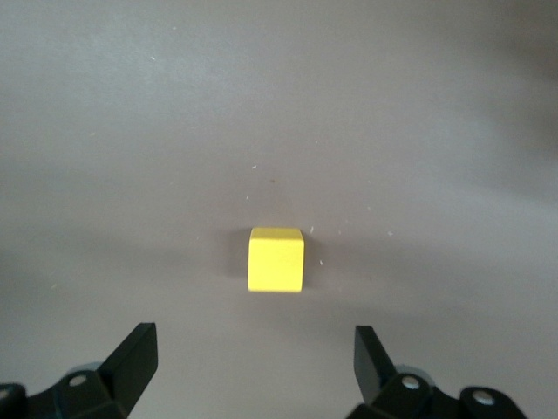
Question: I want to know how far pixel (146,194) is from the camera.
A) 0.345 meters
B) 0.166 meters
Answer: A) 0.345 meters

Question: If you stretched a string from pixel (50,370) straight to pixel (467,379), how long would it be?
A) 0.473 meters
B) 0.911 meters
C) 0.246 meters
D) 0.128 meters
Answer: A) 0.473 meters

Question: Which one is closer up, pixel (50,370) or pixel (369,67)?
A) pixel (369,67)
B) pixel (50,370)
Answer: A) pixel (369,67)

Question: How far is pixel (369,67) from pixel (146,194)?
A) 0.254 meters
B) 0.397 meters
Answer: A) 0.254 meters

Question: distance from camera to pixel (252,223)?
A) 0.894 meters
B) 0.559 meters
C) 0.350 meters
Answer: C) 0.350 meters

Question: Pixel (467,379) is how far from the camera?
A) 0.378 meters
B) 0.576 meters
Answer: A) 0.378 meters

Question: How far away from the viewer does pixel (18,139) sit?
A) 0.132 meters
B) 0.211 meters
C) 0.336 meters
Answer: C) 0.336 meters

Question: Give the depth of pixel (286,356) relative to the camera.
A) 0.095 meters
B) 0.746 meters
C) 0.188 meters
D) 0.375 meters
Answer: D) 0.375 meters

